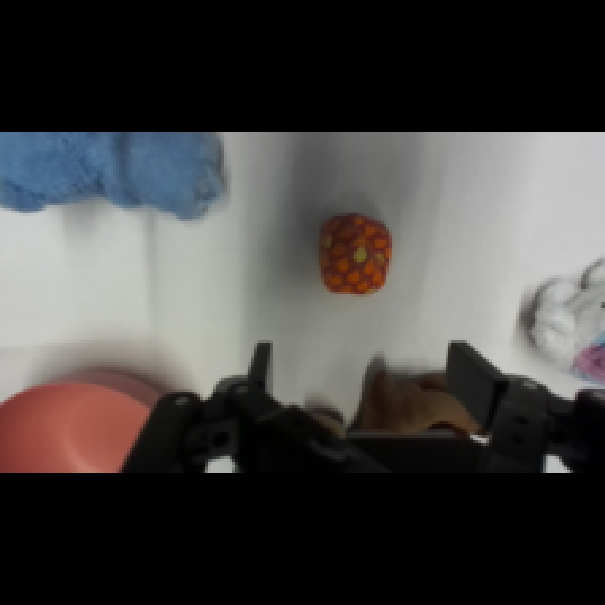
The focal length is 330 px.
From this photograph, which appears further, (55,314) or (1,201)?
(55,314)

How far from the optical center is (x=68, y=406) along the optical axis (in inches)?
12.42

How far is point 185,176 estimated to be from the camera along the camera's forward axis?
0.23 meters

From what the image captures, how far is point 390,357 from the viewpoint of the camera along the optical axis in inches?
12.92

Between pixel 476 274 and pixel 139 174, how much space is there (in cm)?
30.0

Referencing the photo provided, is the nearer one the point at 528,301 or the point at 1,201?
the point at 1,201

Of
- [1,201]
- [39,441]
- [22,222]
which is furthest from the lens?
[39,441]

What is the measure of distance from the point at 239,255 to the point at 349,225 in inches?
4.21

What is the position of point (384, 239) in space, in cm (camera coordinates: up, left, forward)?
(5.5, -6.5, 26.3)

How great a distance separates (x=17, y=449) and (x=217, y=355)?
0.648 feet

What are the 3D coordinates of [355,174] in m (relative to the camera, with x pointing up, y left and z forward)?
(0.116, -0.045, 0.286)

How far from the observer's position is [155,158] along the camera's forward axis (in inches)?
9.00

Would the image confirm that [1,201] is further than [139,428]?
No

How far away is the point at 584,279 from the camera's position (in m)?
0.32

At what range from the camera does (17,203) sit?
8.29 inches

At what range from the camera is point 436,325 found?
1.059ft

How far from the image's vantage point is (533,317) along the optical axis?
326 mm

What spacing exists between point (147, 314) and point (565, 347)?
39.0 cm

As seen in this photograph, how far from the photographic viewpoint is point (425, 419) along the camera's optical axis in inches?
11.30

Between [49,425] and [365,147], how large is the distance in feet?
1.29

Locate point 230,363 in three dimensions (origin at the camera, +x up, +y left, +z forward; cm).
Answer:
(-5.6, 7.1, 32.0)

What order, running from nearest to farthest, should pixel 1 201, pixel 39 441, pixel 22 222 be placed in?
pixel 1 201
pixel 22 222
pixel 39 441

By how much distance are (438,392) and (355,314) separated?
10.4 centimetres
